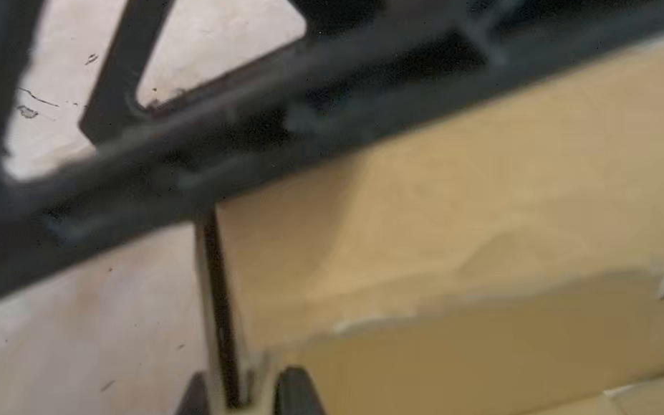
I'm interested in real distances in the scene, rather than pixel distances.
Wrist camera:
Distance, the spot at (618, 393) to the spot at (160, 405)?
approx. 18.2 cm
Need the farther of the spot at (160, 405) and the spot at (634, 145) from the camera.
the spot at (160, 405)
How far is the spot at (203, 398) from where the picture was taken?
approx. 8.6 cm
How far from the camera would you say the spot at (144, 411) is?
approx. 20.6 cm
